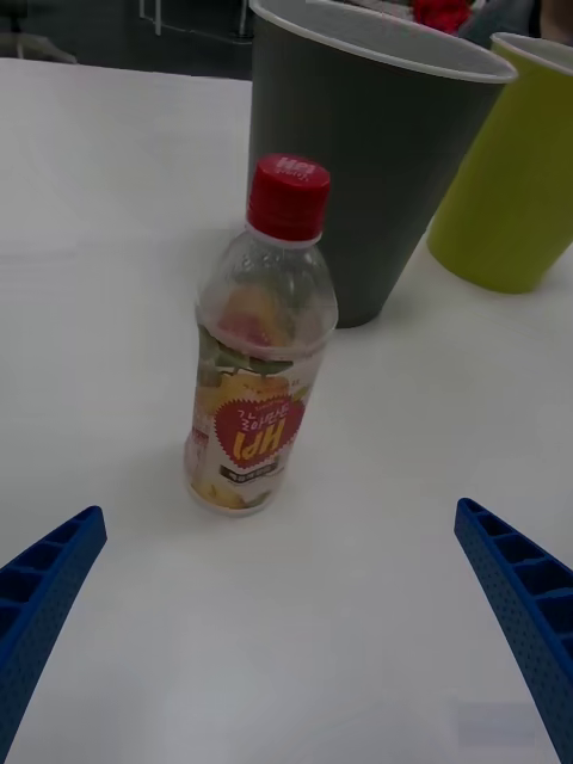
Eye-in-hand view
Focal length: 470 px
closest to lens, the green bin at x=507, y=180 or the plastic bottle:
The plastic bottle.
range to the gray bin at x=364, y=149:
13 in.
